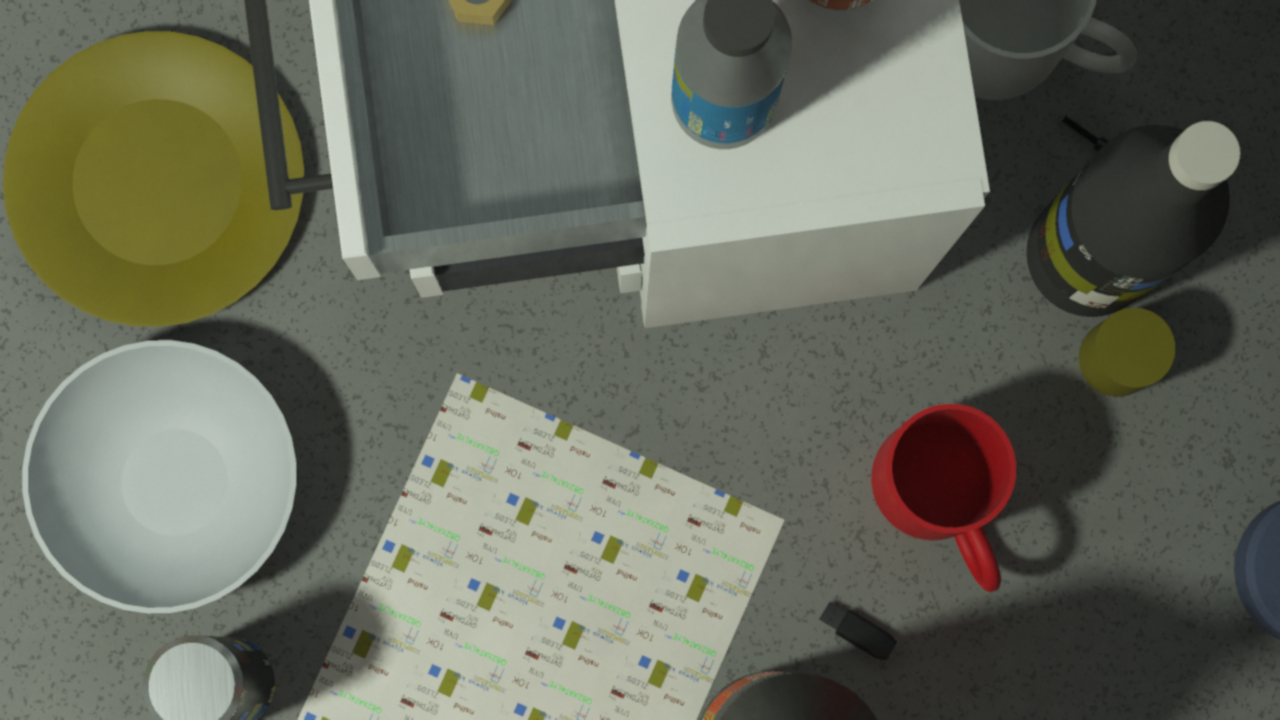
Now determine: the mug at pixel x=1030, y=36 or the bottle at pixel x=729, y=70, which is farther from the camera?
The mug.

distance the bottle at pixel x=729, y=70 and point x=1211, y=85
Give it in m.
0.52 m.

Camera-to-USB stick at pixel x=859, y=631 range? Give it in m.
1.46 m.

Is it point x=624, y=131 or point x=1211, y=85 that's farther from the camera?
Point x=1211, y=85.

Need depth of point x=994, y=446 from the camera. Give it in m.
1.43 m.

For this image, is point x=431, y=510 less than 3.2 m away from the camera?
Yes.

